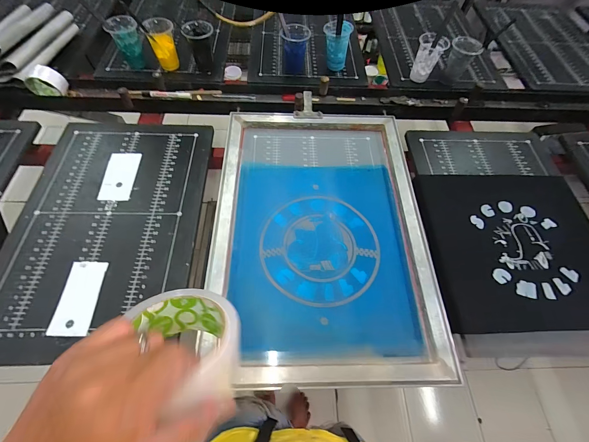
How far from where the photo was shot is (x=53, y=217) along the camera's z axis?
0.620 meters

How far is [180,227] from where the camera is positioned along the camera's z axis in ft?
2.056

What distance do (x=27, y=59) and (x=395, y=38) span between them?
1.228m

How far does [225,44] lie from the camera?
3.241 ft

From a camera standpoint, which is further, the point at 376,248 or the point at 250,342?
the point at 376,248

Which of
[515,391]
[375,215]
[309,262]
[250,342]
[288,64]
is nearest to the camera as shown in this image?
[250,342]

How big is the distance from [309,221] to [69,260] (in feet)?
1.716

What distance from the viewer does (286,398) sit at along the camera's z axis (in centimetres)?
113.8

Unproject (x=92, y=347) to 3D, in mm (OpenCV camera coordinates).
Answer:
(-126, 79, 169)

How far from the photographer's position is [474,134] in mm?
855

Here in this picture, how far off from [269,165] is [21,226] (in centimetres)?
58.6

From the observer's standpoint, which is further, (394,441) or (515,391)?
(515,391)

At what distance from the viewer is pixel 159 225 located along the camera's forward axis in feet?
2.048

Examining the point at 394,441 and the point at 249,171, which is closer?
the point at 249,171

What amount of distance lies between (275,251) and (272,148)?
306mm

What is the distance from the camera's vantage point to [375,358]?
502 millimetres

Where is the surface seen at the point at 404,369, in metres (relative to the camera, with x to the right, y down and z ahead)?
(0.200, 0.270, 0.492)

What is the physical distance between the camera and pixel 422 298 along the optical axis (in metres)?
0.555

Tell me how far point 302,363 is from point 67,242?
56.6 centimetres

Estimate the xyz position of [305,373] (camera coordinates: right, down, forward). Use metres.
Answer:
(0.020, 0.284, 0.506)

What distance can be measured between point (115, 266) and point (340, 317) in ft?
1.578

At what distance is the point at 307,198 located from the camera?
679 mm

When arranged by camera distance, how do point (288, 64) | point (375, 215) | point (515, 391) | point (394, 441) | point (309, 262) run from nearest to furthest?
point (309, 262), point (375, 215), point (288, 64), point (394, 441), point (515, 391)
